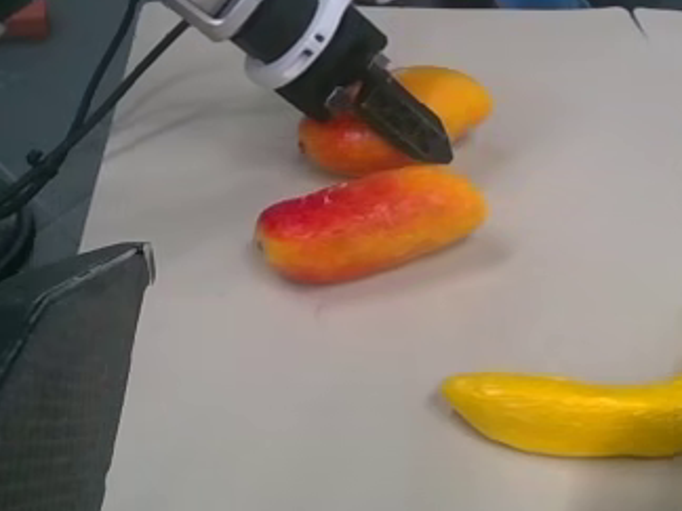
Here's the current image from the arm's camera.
Prompt: I need the width of the mango @ (373, 223).
1: 2.4 centimetres
2: 4.4 centimetres
Response: 2: 4.4 centimetres

Prompt: The mango @ (373, 223), length end to end?
1: 10.9 centimetres
2: 38.3 centimetres
3: 5.8 centimetres
4: 20.4 centimetres
Response: 1: 10.9 centimetres

Prompt: Find the real distance, not the image one, between the mango @ (373, 223) and the banana @ (546, 415).
1: 11.8 centimetres
2: 17.5 centimetres
Response: 1: 11.8 centimetres

